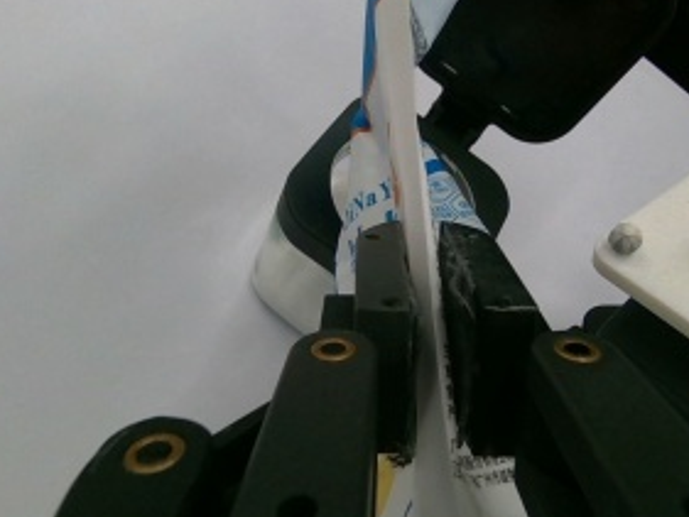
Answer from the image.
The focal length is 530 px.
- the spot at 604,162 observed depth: 0.360 metres
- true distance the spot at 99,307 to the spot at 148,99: 0.111 metres
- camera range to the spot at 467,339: 0.080 metres
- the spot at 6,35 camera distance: 0.261 metres
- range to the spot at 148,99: 0.270 metres
